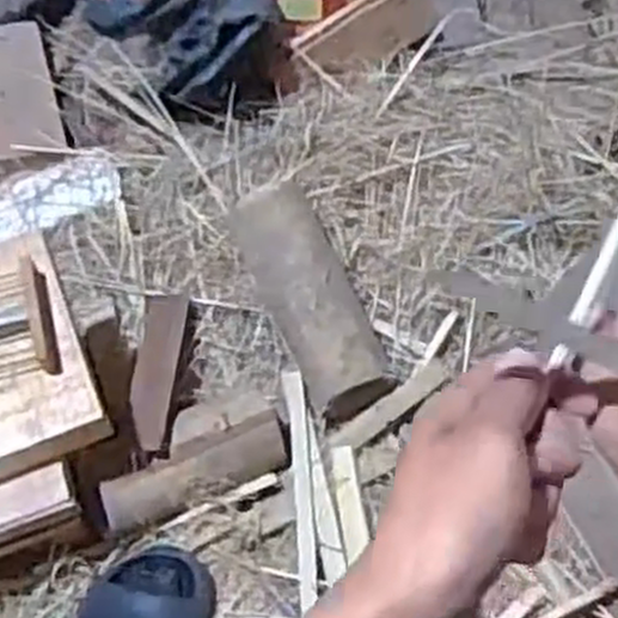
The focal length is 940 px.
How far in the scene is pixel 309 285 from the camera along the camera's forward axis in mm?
910

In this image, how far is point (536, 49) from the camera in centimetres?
109.7

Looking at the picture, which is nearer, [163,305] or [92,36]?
[163,305]

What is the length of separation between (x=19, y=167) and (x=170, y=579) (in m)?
0.534

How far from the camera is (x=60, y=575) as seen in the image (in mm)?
824

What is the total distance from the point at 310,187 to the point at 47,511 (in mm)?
456

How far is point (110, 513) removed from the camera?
2.633ft

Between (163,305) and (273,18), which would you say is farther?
(273,18)

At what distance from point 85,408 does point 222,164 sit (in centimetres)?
40.0

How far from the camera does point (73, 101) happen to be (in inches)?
46.41

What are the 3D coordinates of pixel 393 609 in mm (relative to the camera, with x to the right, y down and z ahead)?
(27, 97, 303)

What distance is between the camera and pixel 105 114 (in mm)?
1175

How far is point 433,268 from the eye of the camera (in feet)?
3.169

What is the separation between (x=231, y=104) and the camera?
107.3 cm

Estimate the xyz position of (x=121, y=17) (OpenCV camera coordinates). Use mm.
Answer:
(-236, -364, 1181)

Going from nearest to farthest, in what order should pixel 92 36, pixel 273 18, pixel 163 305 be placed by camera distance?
pixel 163 305
pixel 273 18
pixel 92 36

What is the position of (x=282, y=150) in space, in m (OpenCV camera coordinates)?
(-0.031, -0.176, 1.052)

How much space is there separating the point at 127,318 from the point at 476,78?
1.566ft

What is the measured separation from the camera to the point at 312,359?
2.974 feet

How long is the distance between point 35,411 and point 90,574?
0.173 meters

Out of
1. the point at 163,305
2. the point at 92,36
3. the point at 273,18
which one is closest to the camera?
the point at 163,305

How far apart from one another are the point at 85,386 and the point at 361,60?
556mm
